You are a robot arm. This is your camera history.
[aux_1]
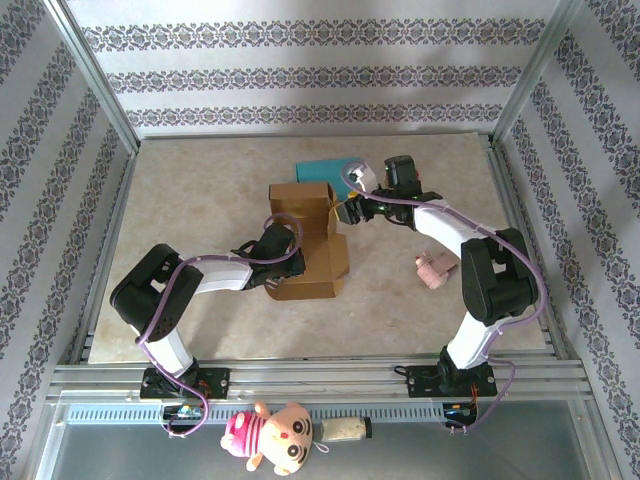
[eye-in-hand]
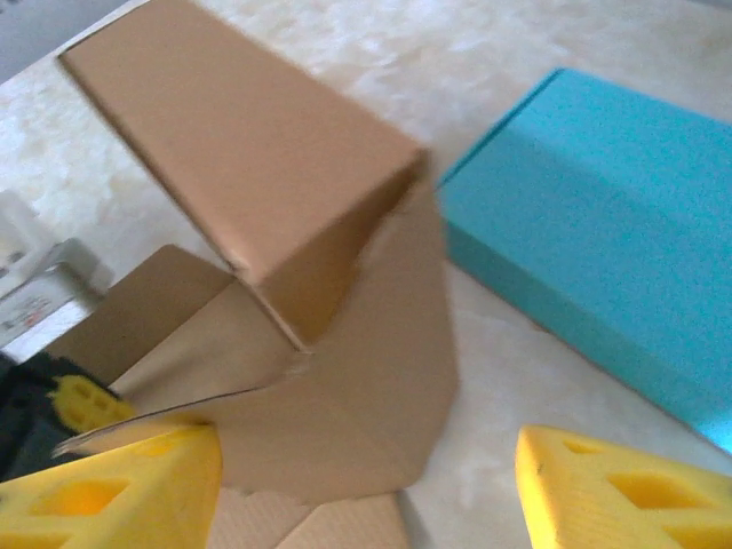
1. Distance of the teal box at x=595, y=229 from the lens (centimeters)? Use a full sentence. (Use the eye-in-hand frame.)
From where the picture was taken, the teal box at x=595, y=229 is about 21.3 cm away.
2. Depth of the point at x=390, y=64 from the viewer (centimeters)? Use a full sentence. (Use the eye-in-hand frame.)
Seen from the camera, the point at x=390, y=64 lies at a depth of 35.8 cm.
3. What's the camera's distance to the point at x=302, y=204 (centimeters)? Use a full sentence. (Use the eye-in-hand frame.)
The point at x=302, y=204 is at a depth of 10.0 cm.
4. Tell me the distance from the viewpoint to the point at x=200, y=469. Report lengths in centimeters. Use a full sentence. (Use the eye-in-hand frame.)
The point at x=200, y=469 sits 8.3 cm from the camera.
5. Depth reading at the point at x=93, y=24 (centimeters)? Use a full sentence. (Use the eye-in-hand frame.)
The distance from the camera to the point at x=93, y=24 is 57.1 cm.
